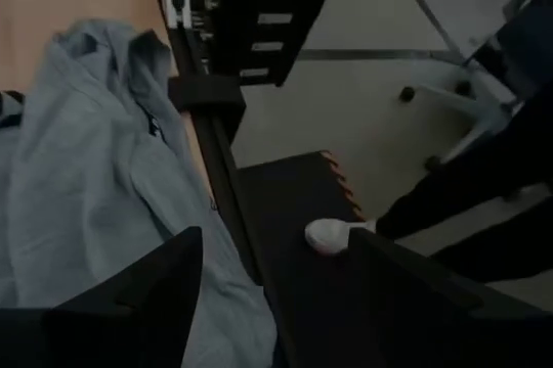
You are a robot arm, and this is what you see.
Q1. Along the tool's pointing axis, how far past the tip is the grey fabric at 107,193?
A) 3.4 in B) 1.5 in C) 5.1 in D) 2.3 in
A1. D

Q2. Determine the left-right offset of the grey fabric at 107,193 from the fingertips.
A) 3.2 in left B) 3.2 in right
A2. A

